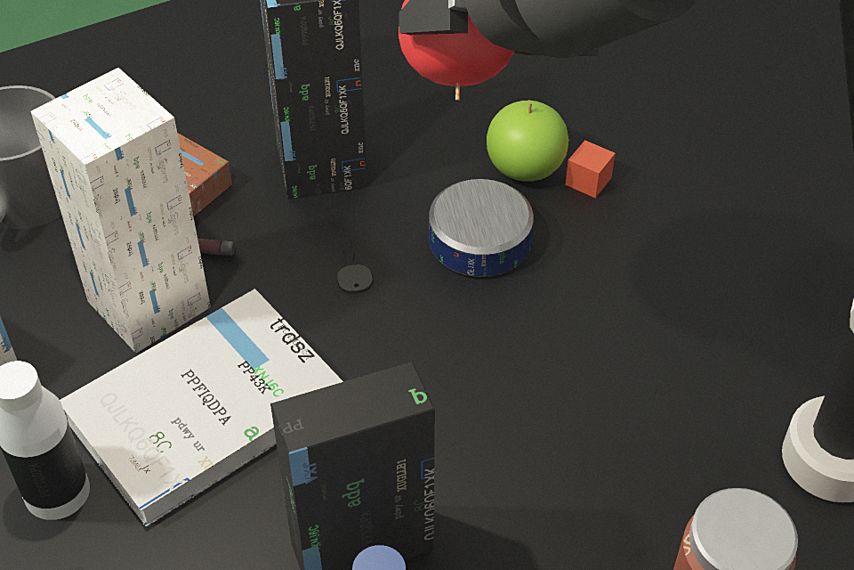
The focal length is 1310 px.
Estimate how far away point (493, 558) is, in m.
0.896
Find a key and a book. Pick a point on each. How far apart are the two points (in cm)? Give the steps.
Key: pixel (353, 272), depth ≈ 106.2 cm
Book: pixel (194, 404), depth ≈ 95.3 cm
Difference across the image ≈ 14.6 cm
Depth difference = 106.2 - 95.3 = 10.9 cm
Total distance = √(difference across the image² + depth difference²) = √(14.6² + 10.9²) = 18.2 cm
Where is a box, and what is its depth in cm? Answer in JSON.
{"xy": [124, 206], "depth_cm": 90.7}
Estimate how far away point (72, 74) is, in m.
1.229
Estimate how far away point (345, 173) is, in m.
1.112
